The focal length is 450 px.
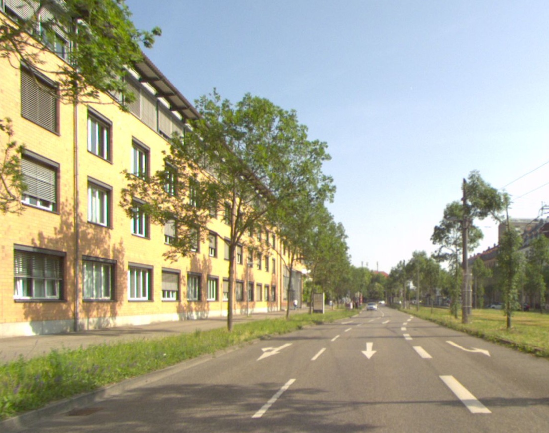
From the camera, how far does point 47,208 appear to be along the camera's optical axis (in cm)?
2083

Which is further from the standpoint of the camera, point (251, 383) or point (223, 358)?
point (223, 358)

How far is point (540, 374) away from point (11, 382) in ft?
33.3

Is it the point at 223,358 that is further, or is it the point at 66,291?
the point at 66,291

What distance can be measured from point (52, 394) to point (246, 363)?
17.9ft

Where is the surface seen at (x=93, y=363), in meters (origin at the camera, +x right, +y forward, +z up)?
(-3.91, 10.62, -3.30)

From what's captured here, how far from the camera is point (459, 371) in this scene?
359 inches

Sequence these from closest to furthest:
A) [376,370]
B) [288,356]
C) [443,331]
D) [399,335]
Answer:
1. [376,370]
2. [288,356]
3. [399,335]
4. [443,331]

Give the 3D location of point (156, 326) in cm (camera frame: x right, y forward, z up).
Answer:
(-604, 2519, -595)

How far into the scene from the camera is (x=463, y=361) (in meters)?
10.5

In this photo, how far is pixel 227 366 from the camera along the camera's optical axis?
1194 centimetres

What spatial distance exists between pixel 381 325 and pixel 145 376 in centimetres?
1911

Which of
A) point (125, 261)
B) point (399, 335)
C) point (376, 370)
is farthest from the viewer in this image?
point (125, 261)

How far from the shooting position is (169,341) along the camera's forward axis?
16.5m

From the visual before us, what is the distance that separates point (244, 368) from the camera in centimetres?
1143

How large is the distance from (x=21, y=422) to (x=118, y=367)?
349cm

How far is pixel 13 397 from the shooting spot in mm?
6363

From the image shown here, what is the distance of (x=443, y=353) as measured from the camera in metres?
12.2

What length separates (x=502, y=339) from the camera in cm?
1397

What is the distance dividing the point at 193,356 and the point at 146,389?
3.22 metres

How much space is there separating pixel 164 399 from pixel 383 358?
633 centimetres

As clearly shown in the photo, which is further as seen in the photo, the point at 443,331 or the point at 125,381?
the point at 443,331

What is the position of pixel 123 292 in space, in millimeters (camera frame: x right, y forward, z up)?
(-7316, 24439, -3977)
